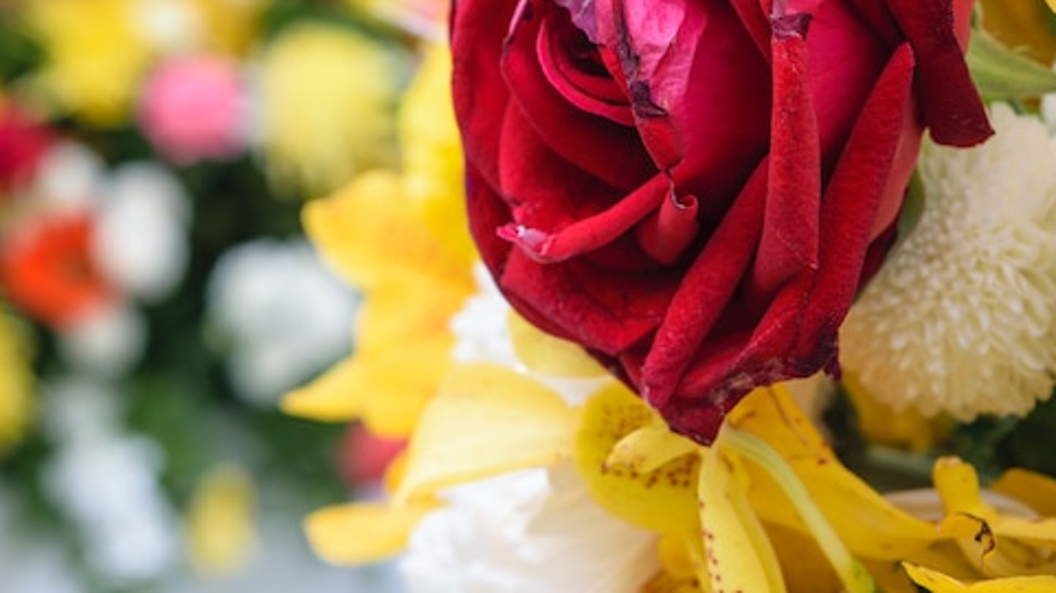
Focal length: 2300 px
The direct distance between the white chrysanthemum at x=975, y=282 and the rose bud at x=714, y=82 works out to 5.0cm.
